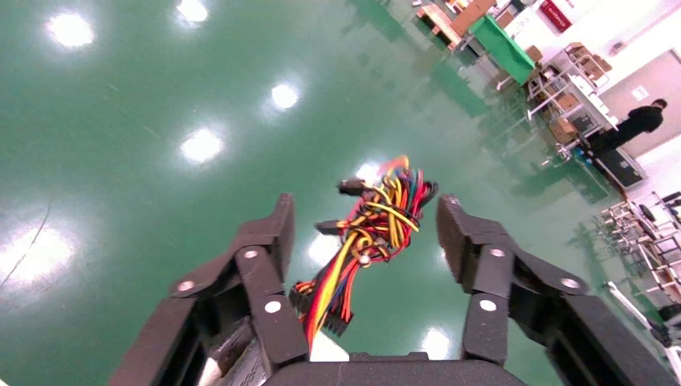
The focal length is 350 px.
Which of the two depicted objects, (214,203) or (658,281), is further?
(658,281)

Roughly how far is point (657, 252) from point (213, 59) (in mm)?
8134

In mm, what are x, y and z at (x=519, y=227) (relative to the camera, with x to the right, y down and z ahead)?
(1927, 341, 3812)

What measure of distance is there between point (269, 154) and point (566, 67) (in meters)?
8.618

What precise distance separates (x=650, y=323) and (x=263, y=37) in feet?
19.375

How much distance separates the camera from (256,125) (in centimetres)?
195.9

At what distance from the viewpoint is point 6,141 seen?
45.34 inches

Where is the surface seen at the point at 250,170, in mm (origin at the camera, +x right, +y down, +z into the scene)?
(-461, -130, 1756)

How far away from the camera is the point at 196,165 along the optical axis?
1566 millimetres

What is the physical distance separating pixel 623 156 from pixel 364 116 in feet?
28.036

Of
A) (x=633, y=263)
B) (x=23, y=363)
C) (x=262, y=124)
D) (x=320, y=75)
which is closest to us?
(x=23, y=363)

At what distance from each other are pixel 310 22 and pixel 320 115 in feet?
4.011

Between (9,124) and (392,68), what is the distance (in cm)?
335.8

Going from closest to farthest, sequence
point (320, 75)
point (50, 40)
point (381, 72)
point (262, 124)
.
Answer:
point (50, 40), point (262, 124), point (320, 75), point (381, 72)

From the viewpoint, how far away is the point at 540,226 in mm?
4316

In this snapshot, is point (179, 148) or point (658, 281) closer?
point (179, 148)

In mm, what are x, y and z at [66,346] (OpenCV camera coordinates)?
(-783, 422, 981)

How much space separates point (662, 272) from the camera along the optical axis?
6055 millimetres

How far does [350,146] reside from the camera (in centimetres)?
247.7

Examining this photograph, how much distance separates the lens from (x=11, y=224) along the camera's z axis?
1.045 m

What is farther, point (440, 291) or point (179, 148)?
point (440, 291)

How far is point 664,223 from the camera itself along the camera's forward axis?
273.64 inches

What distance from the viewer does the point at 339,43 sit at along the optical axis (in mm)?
3297
